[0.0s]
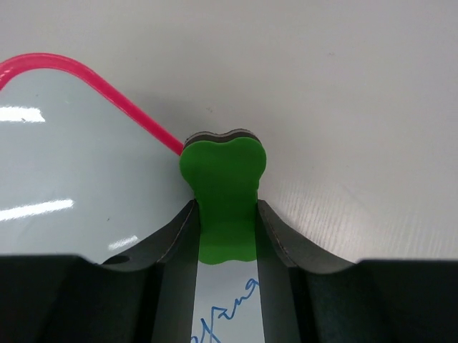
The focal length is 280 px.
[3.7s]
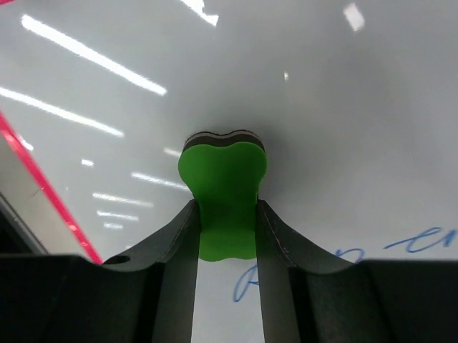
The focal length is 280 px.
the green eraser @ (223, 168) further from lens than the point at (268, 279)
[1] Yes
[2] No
[1]
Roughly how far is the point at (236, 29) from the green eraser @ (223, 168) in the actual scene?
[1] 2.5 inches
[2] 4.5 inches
[1]
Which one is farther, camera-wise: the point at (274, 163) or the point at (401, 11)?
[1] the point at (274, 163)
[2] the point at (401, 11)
[1]
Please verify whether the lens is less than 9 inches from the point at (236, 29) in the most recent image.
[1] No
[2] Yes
[2]
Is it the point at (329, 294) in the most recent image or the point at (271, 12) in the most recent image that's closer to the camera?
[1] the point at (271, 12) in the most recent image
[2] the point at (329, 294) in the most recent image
[2]
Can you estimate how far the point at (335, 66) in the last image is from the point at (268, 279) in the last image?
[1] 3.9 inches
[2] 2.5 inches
[1]
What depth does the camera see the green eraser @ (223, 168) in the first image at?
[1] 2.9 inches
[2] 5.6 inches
[2]
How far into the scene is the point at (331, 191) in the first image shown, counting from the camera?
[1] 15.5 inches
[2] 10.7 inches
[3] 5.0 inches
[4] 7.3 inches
[2]
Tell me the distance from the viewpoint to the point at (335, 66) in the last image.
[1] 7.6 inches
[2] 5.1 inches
[2]
